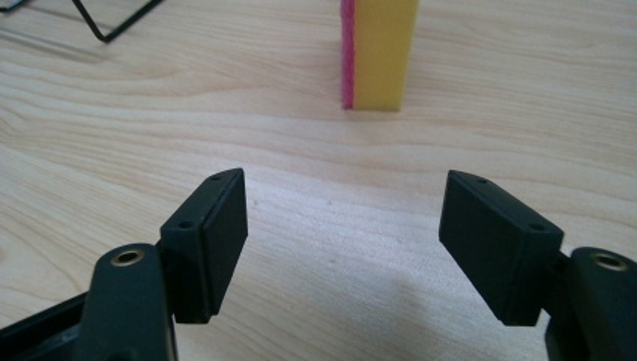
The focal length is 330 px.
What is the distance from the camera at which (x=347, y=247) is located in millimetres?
135

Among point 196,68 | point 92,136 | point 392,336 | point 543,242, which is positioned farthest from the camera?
point 196,68

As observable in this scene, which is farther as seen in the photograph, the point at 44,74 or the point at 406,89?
the point at 44,74

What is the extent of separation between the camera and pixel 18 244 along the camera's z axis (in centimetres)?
14.4

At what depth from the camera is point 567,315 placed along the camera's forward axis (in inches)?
2.43

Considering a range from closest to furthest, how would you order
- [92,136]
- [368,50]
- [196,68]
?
1. [368,50]
2. [92,136]
3. [196,68]

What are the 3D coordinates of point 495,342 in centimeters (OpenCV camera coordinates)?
(6.2, 5.7, 11.4)

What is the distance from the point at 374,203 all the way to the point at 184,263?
0.308 ft

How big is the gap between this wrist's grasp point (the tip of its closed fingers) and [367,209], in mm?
35

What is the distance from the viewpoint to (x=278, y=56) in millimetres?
206

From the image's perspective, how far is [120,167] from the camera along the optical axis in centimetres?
16.5

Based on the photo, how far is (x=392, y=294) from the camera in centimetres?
12.4

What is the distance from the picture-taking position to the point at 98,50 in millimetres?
220

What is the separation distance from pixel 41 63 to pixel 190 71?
0.11m

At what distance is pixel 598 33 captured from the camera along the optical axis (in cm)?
20.3

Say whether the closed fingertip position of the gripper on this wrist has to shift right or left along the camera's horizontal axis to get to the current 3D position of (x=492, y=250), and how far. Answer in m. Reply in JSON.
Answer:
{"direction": "right", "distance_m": 0.032}

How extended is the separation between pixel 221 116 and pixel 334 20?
10.9cm

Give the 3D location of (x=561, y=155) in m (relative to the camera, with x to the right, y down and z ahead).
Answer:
(0.116, -0.012, 0.154)

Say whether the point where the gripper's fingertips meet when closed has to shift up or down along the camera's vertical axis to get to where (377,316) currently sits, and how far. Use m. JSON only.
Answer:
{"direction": "down", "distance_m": 0.044}

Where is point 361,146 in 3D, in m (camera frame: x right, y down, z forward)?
(0.022, -0.017, 0.163)

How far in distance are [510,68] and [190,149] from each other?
7.32 inches

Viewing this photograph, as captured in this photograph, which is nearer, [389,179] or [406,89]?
[389,179]

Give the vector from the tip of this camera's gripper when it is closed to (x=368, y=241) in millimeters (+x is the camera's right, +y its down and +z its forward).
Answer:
(12, 19, 24)

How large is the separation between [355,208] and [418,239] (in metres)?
0.03

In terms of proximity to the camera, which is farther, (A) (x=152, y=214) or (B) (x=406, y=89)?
(B) (x=406, y=89)

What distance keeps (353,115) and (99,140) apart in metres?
0.14

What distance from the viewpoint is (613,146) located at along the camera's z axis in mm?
156
